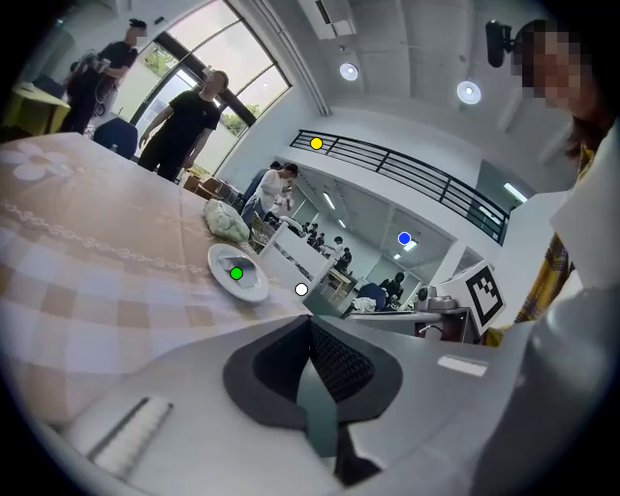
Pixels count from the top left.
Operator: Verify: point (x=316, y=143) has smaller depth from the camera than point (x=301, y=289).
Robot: no
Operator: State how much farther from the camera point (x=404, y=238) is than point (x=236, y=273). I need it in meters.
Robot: 3.63
